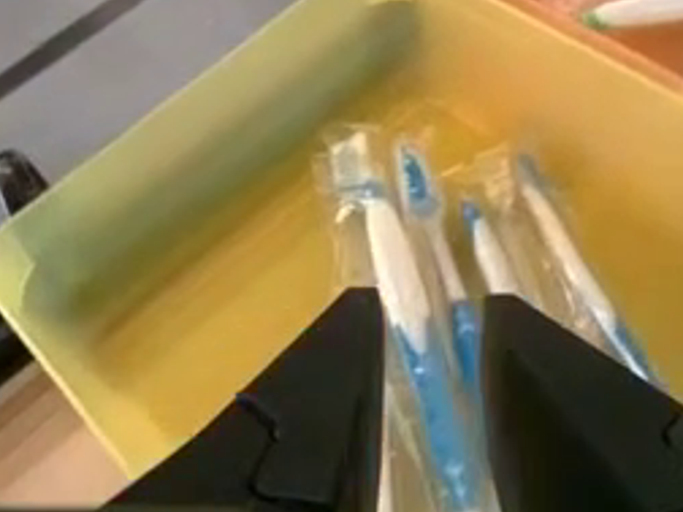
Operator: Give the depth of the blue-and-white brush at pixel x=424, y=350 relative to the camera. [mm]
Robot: 279
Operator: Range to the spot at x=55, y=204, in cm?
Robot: 29.5
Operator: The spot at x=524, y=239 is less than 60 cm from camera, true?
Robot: Yes.
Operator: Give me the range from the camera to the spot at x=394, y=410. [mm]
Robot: 271
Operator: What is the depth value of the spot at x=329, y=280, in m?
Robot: 0.319
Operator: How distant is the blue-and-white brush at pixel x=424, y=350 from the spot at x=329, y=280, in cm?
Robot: 5.4
